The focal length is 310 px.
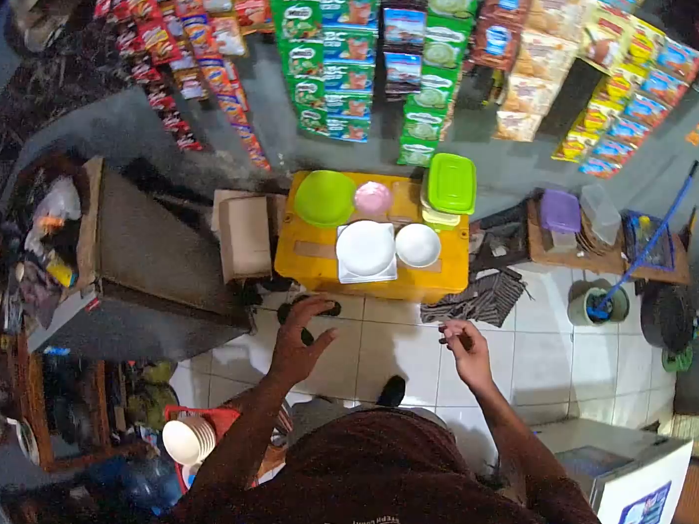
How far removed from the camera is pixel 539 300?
145.7 centimetres

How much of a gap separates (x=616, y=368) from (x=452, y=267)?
57.90 inches

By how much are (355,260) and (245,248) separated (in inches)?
26.71

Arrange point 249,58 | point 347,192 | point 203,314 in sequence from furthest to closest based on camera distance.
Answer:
point 203,314
point 347,192
point 249,58

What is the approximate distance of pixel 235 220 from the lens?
1413mm

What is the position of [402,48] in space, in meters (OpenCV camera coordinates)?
(0.081, -0.378, 0.436)

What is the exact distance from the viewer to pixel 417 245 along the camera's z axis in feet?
3.434

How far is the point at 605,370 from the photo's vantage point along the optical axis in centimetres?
128.7

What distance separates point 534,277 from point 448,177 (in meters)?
0.986

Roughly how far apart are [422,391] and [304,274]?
84.8 centimetres

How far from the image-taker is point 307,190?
117.8cm

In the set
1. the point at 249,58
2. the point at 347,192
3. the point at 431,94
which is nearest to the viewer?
the point at 431,94

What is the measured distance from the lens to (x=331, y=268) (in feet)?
3.690

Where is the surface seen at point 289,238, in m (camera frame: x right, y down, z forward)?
(-0.233, -0.091, 1.165)

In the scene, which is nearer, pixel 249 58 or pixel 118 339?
pixel 249 58

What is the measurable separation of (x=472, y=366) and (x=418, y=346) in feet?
3.211

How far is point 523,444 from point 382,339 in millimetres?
1105

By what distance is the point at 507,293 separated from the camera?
1.480m

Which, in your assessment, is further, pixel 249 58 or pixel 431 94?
pixel 249 58

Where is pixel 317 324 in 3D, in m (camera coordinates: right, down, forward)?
(-0.166, 0.311, 1.509)

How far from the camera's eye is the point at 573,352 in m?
1.347

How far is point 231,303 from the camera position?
1482 mm

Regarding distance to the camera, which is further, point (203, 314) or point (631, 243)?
point (203, 314)
